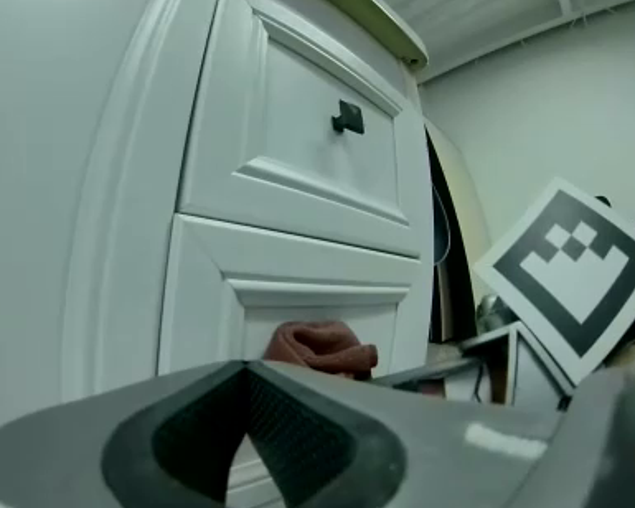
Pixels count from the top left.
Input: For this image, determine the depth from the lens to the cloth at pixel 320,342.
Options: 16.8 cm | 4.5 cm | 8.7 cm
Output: 16.8 cm
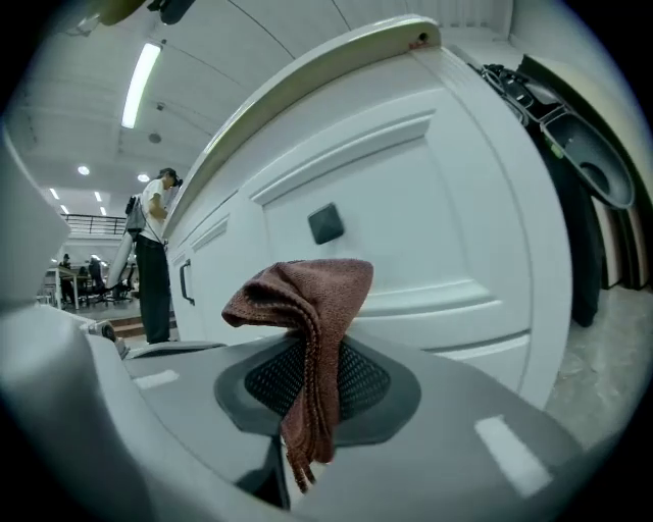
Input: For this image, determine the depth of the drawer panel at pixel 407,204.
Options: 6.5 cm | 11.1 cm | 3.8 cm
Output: 11.1 cm
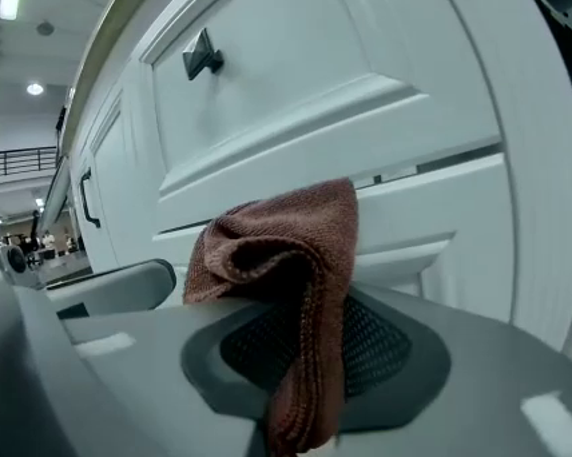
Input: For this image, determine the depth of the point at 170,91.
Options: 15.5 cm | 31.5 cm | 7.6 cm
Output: 15.5 cm
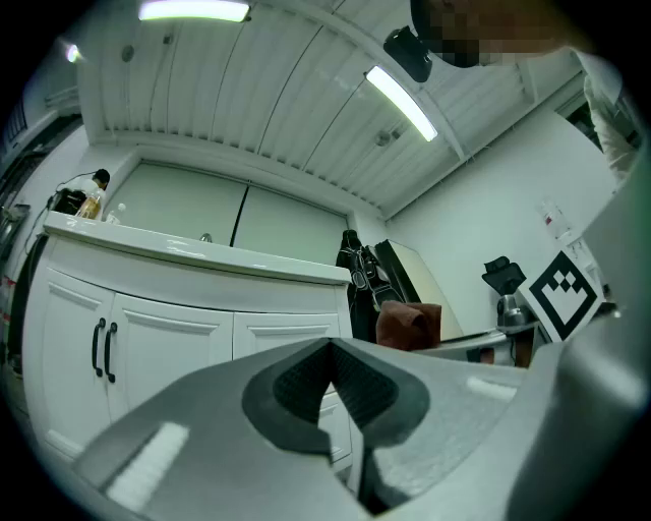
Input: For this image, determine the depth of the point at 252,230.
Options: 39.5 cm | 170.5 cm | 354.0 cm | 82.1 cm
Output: 170.5 cm
